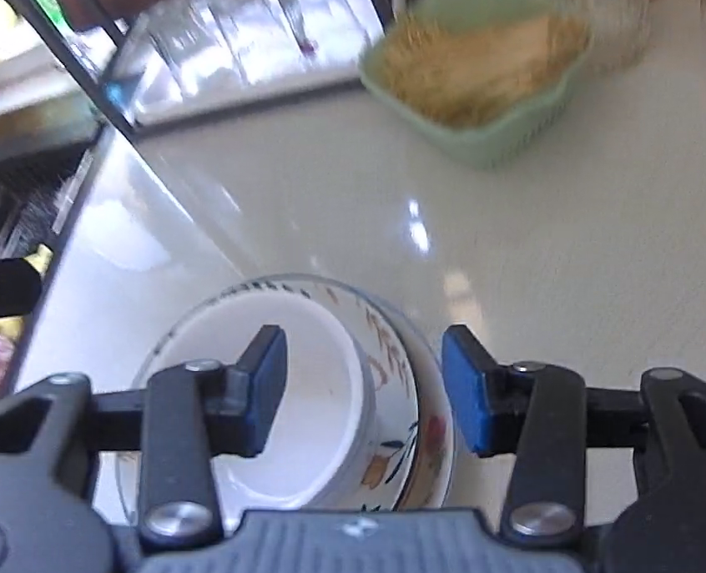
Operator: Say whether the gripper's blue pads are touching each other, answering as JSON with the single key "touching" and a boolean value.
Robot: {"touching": false}
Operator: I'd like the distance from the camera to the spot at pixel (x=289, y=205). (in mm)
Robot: 452
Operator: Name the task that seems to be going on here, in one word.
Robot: Stacking
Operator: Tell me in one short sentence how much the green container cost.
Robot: The photo doesn't show what the green container cost, so I can't tell.
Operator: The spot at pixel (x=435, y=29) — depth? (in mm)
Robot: 419
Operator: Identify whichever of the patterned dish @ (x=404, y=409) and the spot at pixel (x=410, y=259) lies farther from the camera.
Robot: spot at pixel (x=410, y=259)
